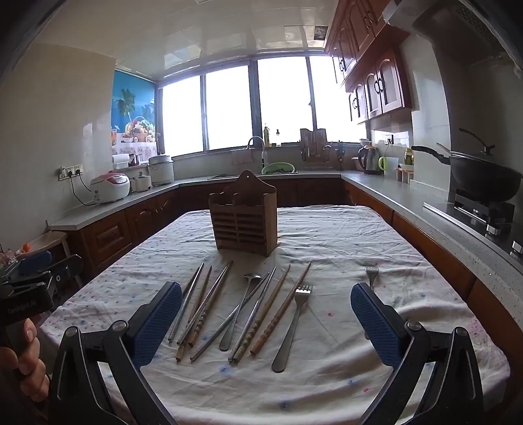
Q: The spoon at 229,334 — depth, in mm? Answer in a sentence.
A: The camera sees the spoon at 229,334 at a depth of 238 millimetres.
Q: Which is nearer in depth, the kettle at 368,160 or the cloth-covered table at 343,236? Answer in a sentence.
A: In the comparison between the kettle at 368,160 and the cloth-covered table at 343,236, the closer to the camera is the cloth-covered table.
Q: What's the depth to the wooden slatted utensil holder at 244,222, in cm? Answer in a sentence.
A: Along the camera's viewing axis, the wooden slatted utensil holder at 244,222 is 44.0 centimetres out.
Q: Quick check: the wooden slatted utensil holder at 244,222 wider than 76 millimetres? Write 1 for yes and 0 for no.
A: 1
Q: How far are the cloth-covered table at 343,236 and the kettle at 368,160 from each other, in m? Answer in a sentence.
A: The kettle at 368,160 lies at a distance from the cloth-covered table at 343,236 of about 1.283 metres.
